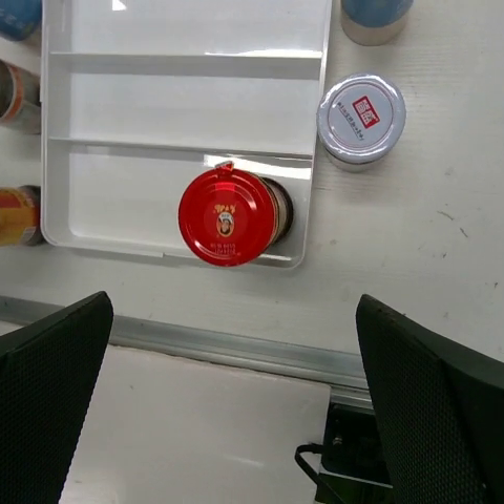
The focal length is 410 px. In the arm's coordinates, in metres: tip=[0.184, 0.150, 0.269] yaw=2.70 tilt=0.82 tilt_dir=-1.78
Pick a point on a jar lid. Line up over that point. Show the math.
Jar lid: pixel (227, 210)
Going straight down, the gripper lands at: (309, 250)
Offset right in the picture ≈ -0.039 m
Offset up in the picture ≈ 0.036 m
Picture right, in the arm's axes = (cos(yaw), sin(yaw)) = (cos(2.70), sin(2.70)) = (-0.904, 0.427)
Picture up, in the arm's axes = (-sin(yaw), cos(yaw)) = (-0.427, -0.904)
Move = offset right · picture right + offset up · picture up = -0.039 · (-0.904, 0.427) + 0.036 · (-0.427, -0.904) = (0.020, -0.049) m
Target = tip + move = (0.184, 0.150) + (0.020, -0.049) = (0.204, 0.101) m
Distance to move = √(0.020² + (-0.049)²) = 0.053 m
Lined up before moving (within 0.02 m)? 0.053 ≥ 0.02, so no
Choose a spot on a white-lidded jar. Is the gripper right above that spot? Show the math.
White-lidded jar: pixel (362, 110)
Going straight down, the gripper lands at: (309, 250)
Offset right in the picture ≈ 0.046 m
Offset up in the picture ≈ 0.106 m
Picture right, in the arm's axes = (cos(yaw), sin(yaw)) = (cos(2.70), sin(2.70)) = (-0.904, 0.427)
Picture up, in the arm's axes = (-sin(yaw), cos(yaw)) = (-0.427, -0.904)
Move = offset right · picture right + offset up · picture up = 0.046 · (-0.904, 0.427) + 0.106 · (-0.427, -0.904) = (-0.087, -0.076) m
Target = tip + move = (0.184, 0.150) + (-0.087, -0.076) = (0.097, 0.074) m
Distance to move = √((-0.087)² + (-0.076)²) = 0.116 m
Lined up (within 0.02 m)? 0.116 ≥ 0.02, so no
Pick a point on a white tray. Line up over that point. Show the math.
White tray: pixel (162, 89)
Going straight down, the gripper lands at: (309, 250)
Offset right in the picture ≈ -0.147 m
Offset up in the picture ≈ 0.158 m
Picture right, in the arm's axes = (cos(yaw), sin(yaw)) = (cos(2.70), sin(2.70)) = (-0.904, 0.427)
Picture up, in the arm's axes = (-sin(yaw), cos(yaw)) = (-0.427, -0.904)
Move = offset right · picture right + offset up · picture up = -0.147 · (-0.904, 0.427) + 0.158 · (-0.427, -0.904) = (0.065, -0.206) m
Target = tip + move = (0.184, 0.150) + (0.065, -0.206) = (0.249, -0.056) m
Distance to move = √(0.065² + (-0.206)²) = 0.216 m
Lined up before moving (within 0.02 m)? 0.216 ≥ 0.02, so no
